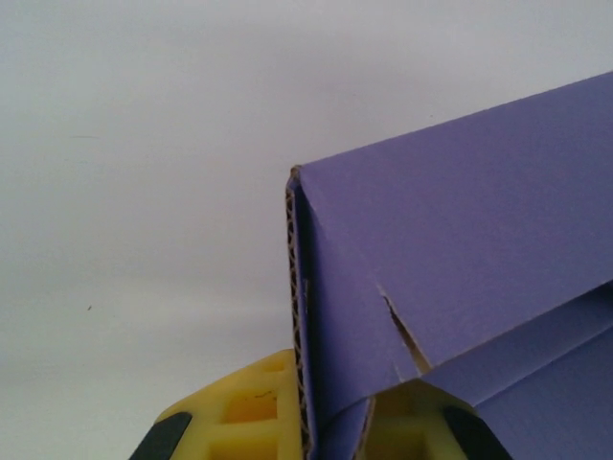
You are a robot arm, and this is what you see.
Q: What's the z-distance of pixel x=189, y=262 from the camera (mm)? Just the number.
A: 239
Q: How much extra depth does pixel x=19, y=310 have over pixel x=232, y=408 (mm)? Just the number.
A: 140
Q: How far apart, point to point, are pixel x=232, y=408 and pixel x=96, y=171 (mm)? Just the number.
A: 225
